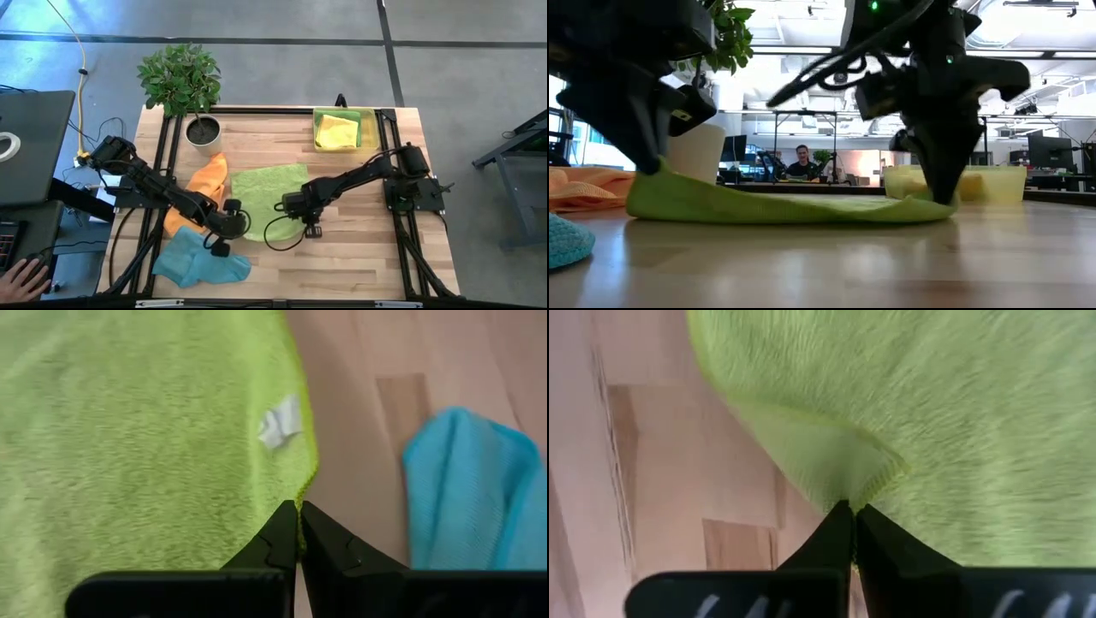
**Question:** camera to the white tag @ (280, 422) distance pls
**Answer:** The white tag @ (280, 422) sits 5.7 inches from the camera.

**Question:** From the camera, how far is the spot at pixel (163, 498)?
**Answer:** The distance between the lens and the spot at pixel (163, 498) is 5.3 inches.

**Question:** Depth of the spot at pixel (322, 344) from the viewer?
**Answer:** The camera depth at the spot at pixel (322, 344) is 6.4 inches.

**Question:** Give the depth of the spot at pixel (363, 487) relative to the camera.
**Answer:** The photo places the spot at pixel (363, 487) at a depth of 6.0 inches.

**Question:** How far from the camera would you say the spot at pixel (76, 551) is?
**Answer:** The spot at pixel (76, 551) has a depth from the camera of 5.0 inches.

